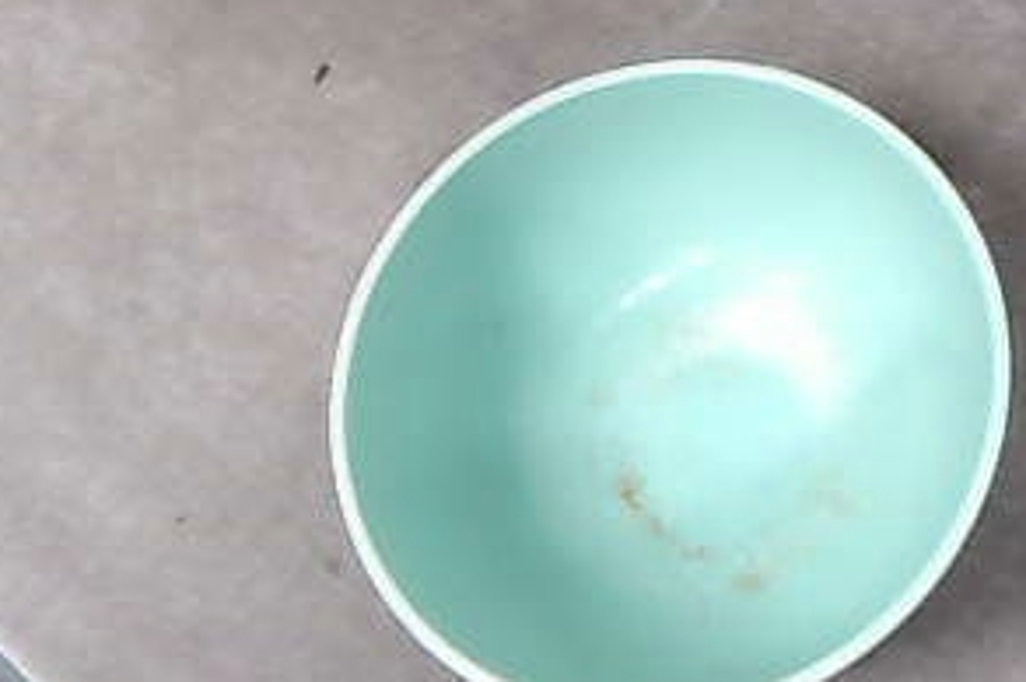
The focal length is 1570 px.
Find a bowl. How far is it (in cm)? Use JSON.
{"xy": [670, 375], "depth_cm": 32.8}
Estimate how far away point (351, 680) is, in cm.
33.5
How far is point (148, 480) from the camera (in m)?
0.365
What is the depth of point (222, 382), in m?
0.367
